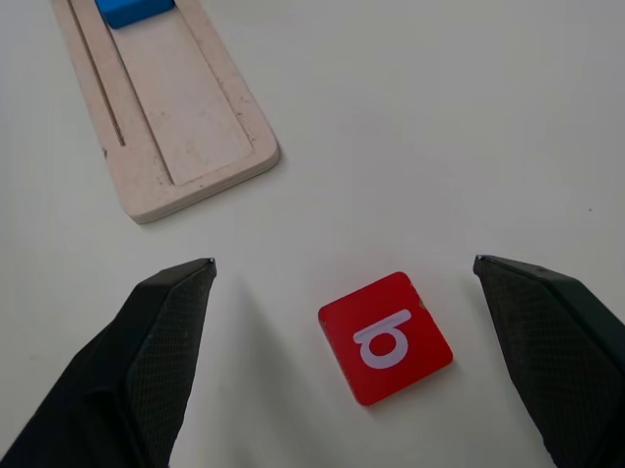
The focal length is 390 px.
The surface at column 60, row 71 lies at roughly 172mm from the camera.
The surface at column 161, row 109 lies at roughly 156mm from the camera.
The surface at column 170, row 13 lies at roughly 177mm from the camera.
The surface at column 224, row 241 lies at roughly 141mm from the camera.
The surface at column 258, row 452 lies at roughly 112mm from the camera.
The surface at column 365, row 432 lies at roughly 116mm from the camera.
